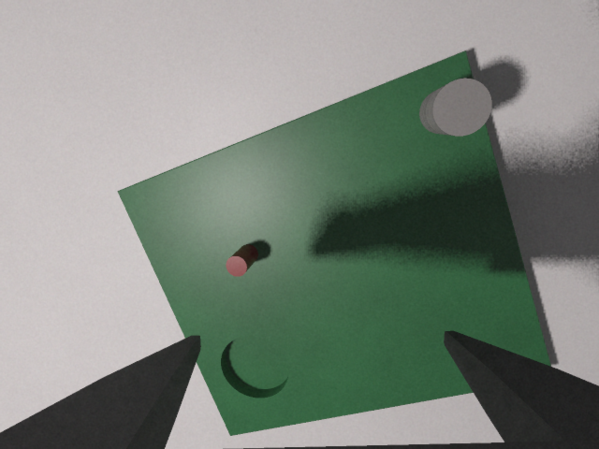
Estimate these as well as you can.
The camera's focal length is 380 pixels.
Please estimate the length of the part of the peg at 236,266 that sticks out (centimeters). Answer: 2
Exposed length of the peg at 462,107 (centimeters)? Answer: 4
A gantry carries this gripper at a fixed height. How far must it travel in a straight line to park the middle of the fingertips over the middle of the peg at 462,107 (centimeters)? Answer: 8
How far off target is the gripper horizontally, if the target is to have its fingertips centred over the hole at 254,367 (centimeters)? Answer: 7
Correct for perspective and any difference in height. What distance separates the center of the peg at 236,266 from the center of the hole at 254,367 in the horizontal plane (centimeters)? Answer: 6
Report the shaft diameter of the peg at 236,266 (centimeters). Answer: 1
